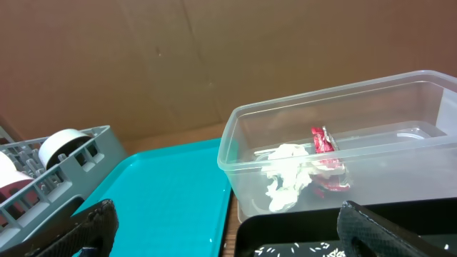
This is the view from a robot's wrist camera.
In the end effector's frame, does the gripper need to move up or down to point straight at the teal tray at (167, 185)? Down.
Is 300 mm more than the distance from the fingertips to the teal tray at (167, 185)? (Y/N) N.
